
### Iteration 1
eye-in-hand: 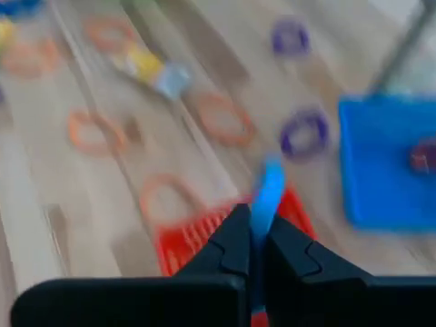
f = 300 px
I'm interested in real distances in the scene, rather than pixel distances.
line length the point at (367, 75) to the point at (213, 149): 20.1cm.

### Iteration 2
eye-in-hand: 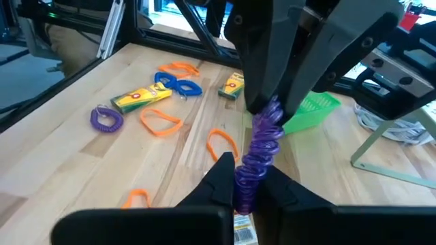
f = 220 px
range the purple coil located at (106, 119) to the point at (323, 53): 32.7cm.
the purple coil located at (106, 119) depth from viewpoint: 33.3cm.

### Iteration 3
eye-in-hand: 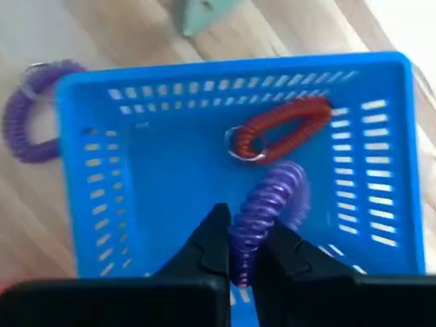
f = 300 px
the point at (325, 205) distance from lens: 18.7cm.

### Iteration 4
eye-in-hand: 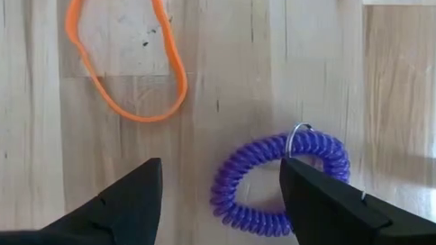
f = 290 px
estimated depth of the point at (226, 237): 12.6cm.

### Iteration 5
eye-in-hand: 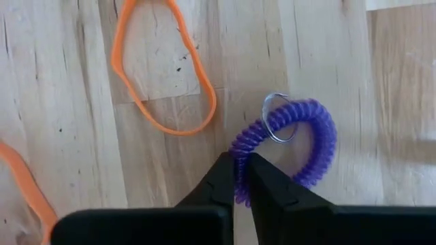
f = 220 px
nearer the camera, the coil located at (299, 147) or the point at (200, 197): The point at (200, 197).
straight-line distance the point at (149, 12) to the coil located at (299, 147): 9.3cm.
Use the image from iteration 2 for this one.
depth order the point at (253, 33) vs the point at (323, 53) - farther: The point at (253, 33).

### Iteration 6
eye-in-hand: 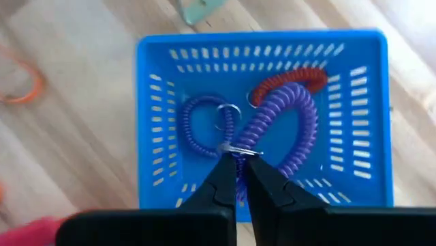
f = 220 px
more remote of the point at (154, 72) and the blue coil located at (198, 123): The blue coil located at (198, 123).
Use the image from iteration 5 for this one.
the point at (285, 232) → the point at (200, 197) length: 2.4cm.
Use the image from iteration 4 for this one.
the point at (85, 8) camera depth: 11.2cm.
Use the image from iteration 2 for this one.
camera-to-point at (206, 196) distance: 6.3cm.
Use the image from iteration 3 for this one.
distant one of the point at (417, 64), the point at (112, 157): The point at (417, 64).
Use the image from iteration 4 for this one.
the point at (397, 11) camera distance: 13.8cm.
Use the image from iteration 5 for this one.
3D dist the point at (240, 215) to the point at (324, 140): 5.3cm.
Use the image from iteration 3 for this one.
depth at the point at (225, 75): 12.4cm.
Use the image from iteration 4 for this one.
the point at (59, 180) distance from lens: 11.3cm.
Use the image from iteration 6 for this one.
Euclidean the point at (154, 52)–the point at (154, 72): 1.4cm.
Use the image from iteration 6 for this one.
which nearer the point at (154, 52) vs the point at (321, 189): The point at (154, 52).
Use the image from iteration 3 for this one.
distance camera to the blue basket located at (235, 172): 17.9cm.
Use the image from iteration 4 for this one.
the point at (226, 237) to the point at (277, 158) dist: 4.0cm.
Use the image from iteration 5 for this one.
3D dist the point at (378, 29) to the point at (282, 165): 8.0cm.
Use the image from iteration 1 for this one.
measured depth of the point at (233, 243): 7.2cm.
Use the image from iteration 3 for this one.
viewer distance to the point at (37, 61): 16.3cm.
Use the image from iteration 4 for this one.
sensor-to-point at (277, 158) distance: 12.4cm.
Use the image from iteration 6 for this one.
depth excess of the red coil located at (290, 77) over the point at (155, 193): 2.9cm.
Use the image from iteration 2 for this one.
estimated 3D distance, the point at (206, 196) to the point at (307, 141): 36.1cm.
